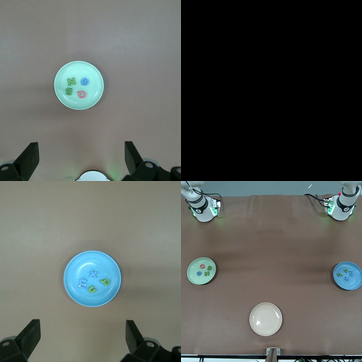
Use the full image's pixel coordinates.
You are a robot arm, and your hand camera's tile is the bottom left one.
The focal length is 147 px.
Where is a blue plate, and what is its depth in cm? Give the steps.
Location: (79, 266)
Opposite edges: (63, 278), (121, 278)
Size in pixels = 121 - 63 = 58 px
True size ≈ 20.3 cm
Depth = focal length × true size / size in pixels = 147 × 20.3 / 58 = 51.4 cm
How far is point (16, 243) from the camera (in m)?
0.515
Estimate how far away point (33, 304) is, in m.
0.548
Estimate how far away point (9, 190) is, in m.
0.490
